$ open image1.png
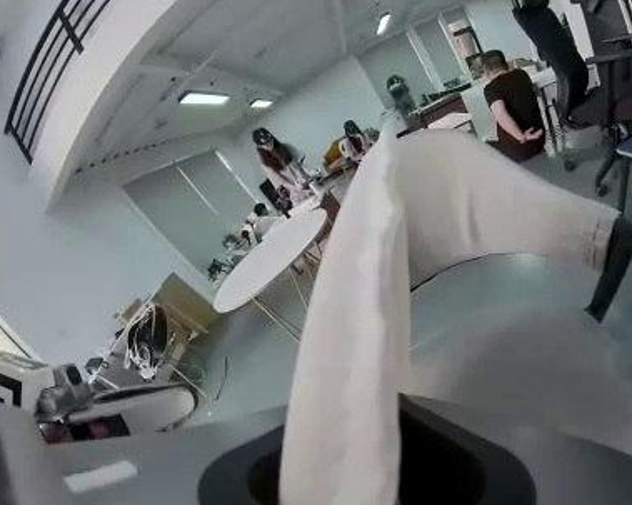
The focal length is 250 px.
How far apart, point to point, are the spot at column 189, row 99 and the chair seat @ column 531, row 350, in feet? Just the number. 12.8
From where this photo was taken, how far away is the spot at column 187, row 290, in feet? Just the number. 11.7
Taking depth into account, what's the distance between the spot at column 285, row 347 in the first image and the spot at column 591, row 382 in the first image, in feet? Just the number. 5.4
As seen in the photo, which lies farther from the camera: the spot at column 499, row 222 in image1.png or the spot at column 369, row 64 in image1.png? spot at column 369, row 64 in image1.png
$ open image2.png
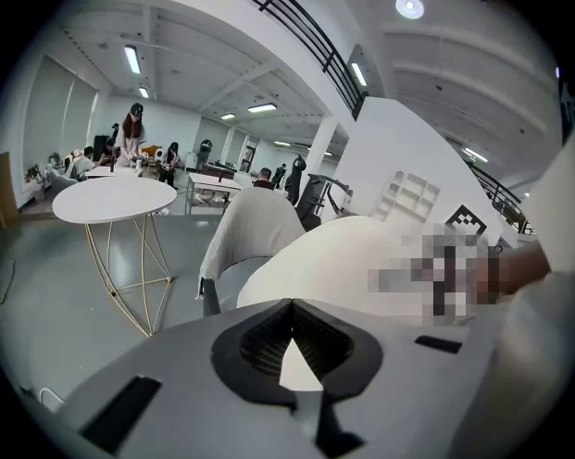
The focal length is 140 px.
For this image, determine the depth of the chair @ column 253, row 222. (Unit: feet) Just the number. 1.6
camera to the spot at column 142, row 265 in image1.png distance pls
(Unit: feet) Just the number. 11.2
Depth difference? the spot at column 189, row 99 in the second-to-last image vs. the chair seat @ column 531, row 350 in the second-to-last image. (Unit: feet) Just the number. 8.6
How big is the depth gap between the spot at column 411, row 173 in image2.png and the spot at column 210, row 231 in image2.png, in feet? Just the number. 1.8
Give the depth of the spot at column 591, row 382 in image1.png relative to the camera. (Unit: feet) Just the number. 0.6
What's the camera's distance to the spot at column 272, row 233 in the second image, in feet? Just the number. 1.8
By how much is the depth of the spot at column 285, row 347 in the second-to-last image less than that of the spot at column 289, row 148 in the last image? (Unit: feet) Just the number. 11.2
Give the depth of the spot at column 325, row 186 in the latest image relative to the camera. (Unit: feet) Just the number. 6.9
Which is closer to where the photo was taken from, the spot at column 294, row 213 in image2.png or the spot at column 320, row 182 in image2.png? spot at column 294, row 213 in image2.png
